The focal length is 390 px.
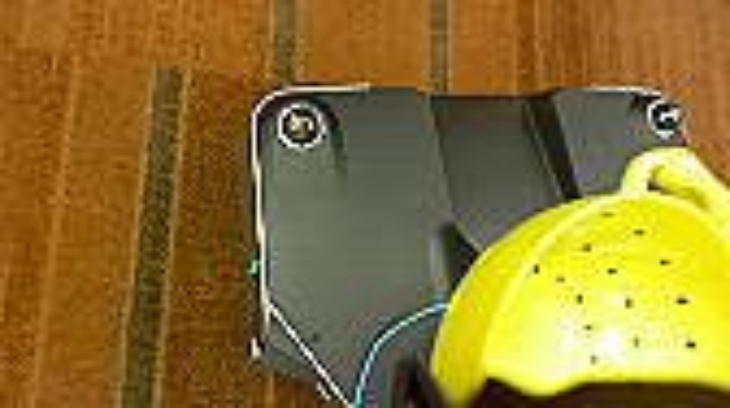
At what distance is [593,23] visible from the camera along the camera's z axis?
3.218 ft

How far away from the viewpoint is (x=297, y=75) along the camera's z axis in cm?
76.4

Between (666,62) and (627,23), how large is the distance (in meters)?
0.150

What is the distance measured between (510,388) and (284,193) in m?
0.351

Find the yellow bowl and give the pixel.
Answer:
(588,310)

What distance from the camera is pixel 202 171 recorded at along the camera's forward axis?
695mm

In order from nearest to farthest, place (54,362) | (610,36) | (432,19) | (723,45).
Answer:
(54,362), (432,19), (610,36), (723,45)

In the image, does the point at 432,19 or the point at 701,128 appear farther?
the point at 701,128

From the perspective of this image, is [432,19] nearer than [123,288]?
No

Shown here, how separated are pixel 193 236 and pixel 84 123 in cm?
26.1

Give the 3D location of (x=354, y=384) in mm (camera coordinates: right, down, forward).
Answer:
(-10, 179, 392)

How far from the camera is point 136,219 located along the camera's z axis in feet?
2.170

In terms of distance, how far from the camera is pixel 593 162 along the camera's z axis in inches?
22.03

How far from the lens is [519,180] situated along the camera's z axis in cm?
55.0

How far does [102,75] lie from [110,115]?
7.1 cm

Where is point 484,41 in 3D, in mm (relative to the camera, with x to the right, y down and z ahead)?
(271, -370, 891)

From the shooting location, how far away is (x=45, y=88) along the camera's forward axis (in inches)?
25.87

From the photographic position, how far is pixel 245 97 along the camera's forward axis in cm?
73.2
